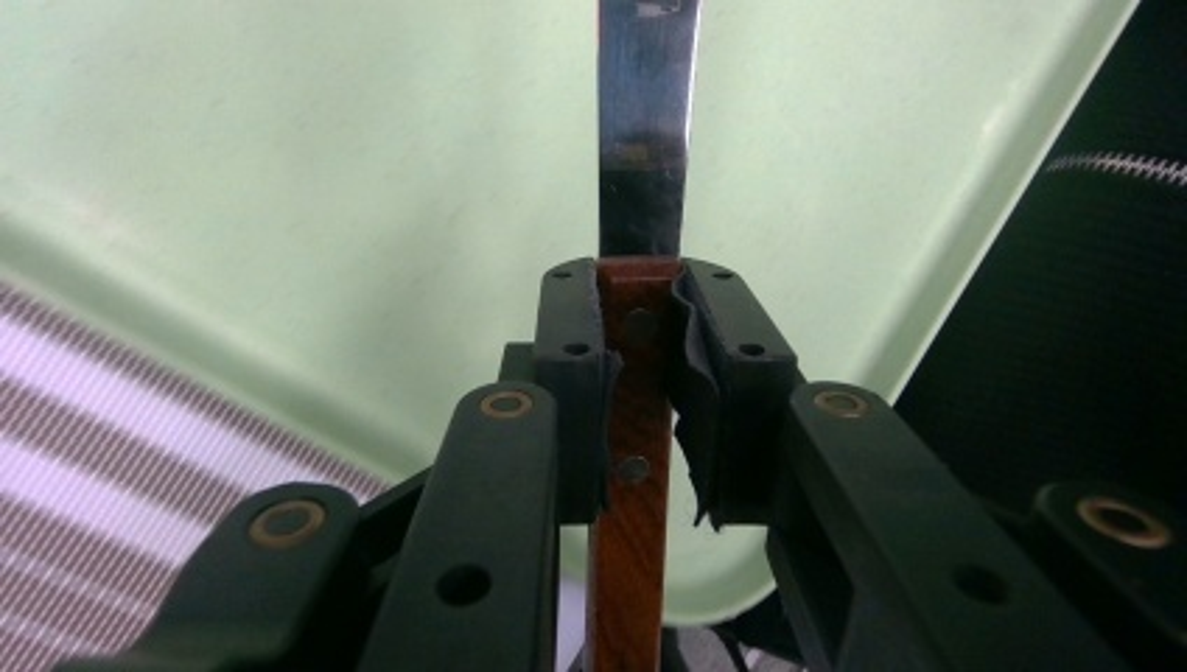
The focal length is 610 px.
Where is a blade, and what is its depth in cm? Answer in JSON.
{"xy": [645, 102], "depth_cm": 9.0}
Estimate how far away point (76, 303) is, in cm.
12.1
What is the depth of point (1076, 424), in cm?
19.6
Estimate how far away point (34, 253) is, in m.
0.123
